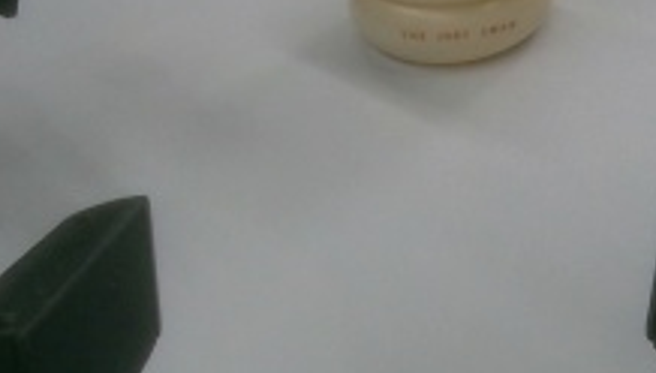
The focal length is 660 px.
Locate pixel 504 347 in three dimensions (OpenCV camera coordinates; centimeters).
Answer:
(5.5, 5.1, 20.4)

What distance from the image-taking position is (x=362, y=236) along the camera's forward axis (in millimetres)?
248

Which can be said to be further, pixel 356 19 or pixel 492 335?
pixel 356 19

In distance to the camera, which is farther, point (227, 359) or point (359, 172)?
point (359, 172)

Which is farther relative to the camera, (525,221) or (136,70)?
(136,70)

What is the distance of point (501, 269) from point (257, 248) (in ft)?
0.30

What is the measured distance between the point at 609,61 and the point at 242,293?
0.20 m

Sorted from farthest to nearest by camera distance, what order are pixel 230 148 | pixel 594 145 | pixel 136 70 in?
pixel 136 70 > pixel 230 148 > pixel 594 145

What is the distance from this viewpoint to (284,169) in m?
0.28

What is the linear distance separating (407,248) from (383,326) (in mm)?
35

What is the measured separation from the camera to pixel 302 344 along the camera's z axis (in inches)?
8.55

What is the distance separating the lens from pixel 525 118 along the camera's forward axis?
0.28 metres

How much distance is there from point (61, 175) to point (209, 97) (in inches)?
3.13

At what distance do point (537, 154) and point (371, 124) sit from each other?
74mm

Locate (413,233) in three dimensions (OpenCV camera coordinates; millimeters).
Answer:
(32, 17, 245)

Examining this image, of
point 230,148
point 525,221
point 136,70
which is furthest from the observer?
point 136,70

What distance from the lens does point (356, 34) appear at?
35.5 cm

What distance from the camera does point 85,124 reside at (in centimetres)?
33.1

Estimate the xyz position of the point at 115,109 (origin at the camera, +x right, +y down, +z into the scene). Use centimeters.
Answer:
(-10.9, -3.9, 33.7)

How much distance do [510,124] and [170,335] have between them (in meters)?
0.16

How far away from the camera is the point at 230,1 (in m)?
0.41

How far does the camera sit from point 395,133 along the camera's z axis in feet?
0.94

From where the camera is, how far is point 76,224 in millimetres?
87
